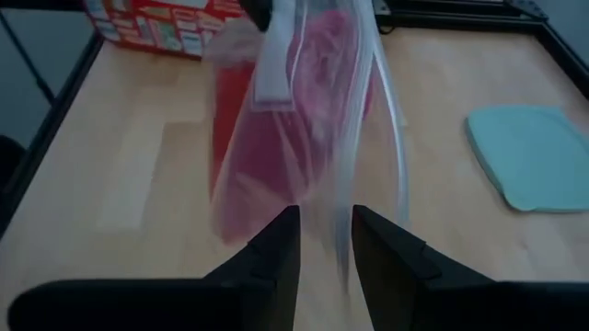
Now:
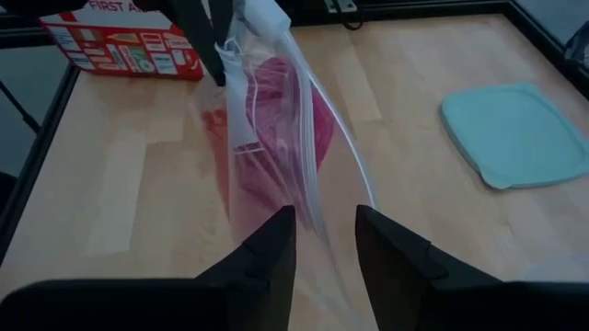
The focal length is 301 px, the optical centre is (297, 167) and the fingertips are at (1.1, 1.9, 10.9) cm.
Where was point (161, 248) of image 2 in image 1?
[171, 235]
